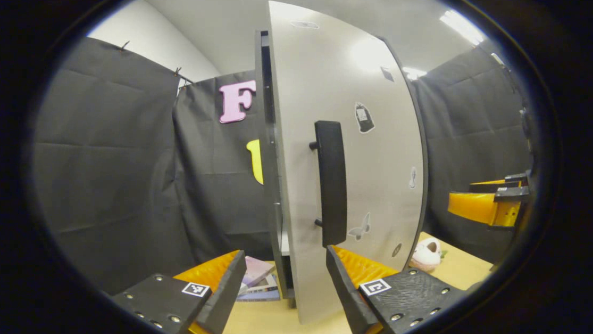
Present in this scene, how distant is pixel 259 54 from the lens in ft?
1.024

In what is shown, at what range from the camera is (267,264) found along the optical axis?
0.614 meters

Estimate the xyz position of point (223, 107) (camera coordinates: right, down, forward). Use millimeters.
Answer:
(-474, -439, 976)

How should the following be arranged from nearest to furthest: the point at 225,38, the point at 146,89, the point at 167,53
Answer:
the point at 146,89, the point at 167,53, the point at 225,38

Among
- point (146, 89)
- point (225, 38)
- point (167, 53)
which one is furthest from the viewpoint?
point (225, 38)

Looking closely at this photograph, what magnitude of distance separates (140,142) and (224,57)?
2383mm

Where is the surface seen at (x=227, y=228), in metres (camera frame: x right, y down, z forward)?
(-0.386, 0.409, 0.864)

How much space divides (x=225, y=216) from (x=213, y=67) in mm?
2677

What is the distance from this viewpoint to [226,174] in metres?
0.904

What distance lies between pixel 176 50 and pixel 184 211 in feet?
6.634

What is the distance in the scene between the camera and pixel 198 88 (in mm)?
975

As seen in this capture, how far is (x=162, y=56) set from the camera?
0.945m

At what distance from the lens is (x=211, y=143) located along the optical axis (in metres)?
0.926

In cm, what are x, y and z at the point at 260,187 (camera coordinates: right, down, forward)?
(-19.5, 12.8, 91.8)

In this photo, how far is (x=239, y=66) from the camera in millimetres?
2404

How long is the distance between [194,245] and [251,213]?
47.4 cm

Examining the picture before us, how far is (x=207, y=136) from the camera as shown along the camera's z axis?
3.048 feet

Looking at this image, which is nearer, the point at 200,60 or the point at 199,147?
the point at 199,147

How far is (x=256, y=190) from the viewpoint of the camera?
0.913m

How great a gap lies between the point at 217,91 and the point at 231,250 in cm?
118.7

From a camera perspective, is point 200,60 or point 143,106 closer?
point 143,106

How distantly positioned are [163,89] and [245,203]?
103.2 cm
